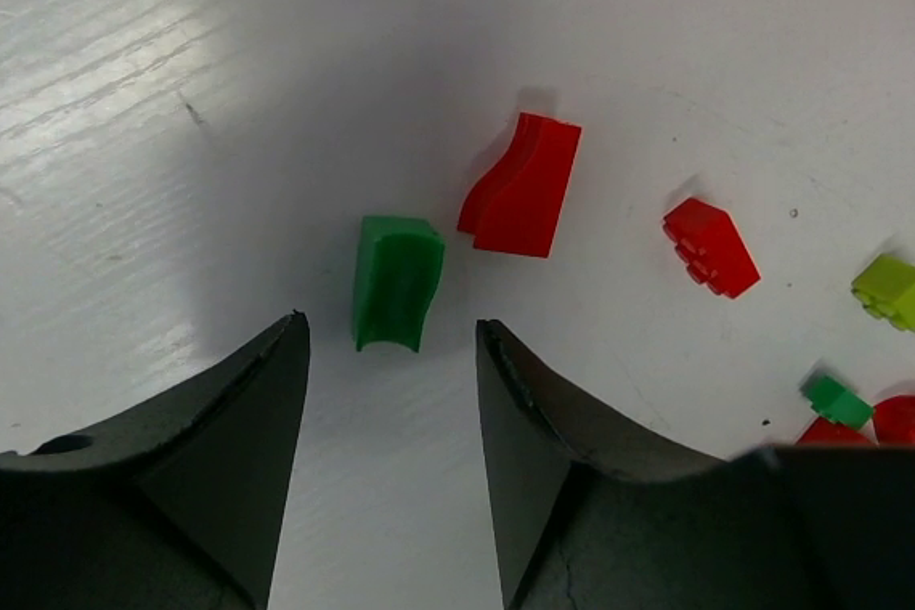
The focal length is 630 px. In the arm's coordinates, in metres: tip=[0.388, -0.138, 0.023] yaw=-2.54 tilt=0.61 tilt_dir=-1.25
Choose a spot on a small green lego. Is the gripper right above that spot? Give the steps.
Small green lego: at (893, 289)
Going straight down, the gripper lands at: (388, 324)
Error right in the image: about 0.150 m
Error up in the image: about -0.001 m
Image right, in the arm's axes = (cos(yaw), sin(yaw)) = (cos(-2.54), sin(-2.54)) = (-0.824, -0.566)
Image up, in the arm's axes = (-sin(yaw), cos(yaw)) = (0.566, -0.824)
Move = error right * image right + error up * image up = 0.150 * (-0.824, -0.566) + (-0.001) * (0.566, -0.824) = (-0.124, -0.084) m
New position = tip + move = (0.388, -0.138) + (-0.124, -0.084) = (0.264, -0.222) m
Distance to move = sqrt((-0.124)^2 + (-0.084)^2) = 0.150 m
Lined up (within 0.02 m)? 0.150 >= 0.02, so no
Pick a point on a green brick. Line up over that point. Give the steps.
Green brick: at (829, 395)
Going straight down, the gripper lands at: (388, 324)
Error right in the image: about 0.142 m
Error up in the image: about -0.038 m
Image right, in the arm's axes = (cos(yaw), sin(yaw)) = (cos(-2.54), sin(-2.54)) = (-0.824, -0.566)
Image up, in the arm's axes = (-sin(yaw), cos(yaw)) = (0.566, -0.824)
Move = error right * image right + error up * image up = 0.142 * (-0.824, -0.566) + (-0.038) * (0.566, -0.824) = (-0.139, -0.049) m
New position = tip + move = (0.388, -0.138) + (-0.139, -0.049) = (0.249, -0.187) m
Distance to move = sqrt((-0.139)^2 + (-0.049)^2) = 0.147 m
Lined up to begin with (within 0.02 m)? 0.147 >= 0.02, so no
